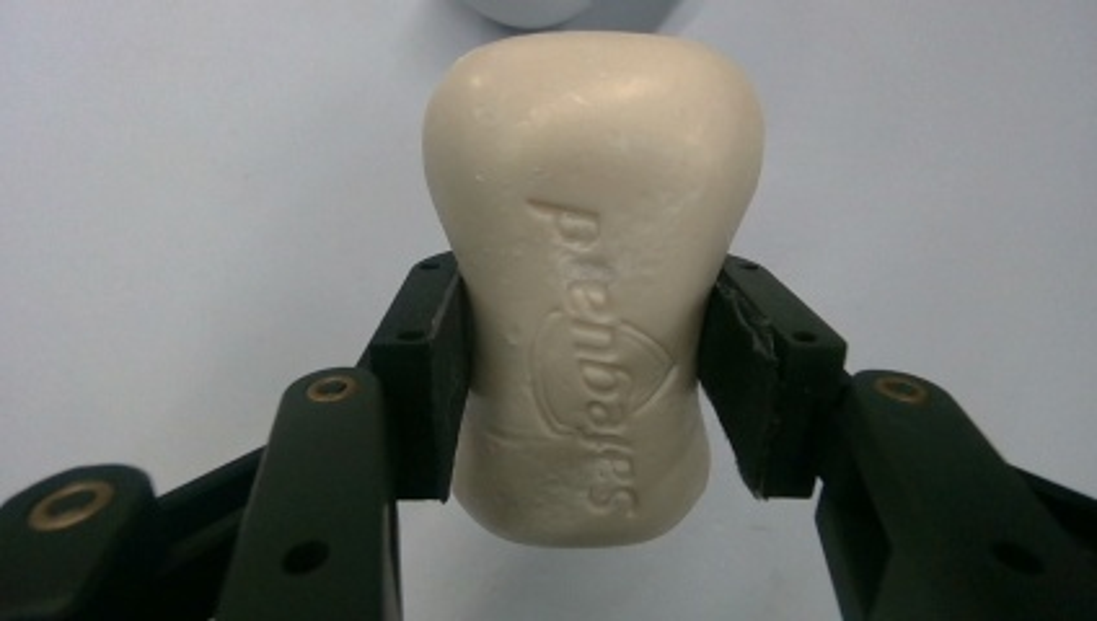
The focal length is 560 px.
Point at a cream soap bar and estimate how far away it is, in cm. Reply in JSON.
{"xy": [591, 133], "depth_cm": 8.0}
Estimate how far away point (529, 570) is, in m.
0.189
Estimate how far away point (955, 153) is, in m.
0.227
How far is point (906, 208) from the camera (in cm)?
22.2
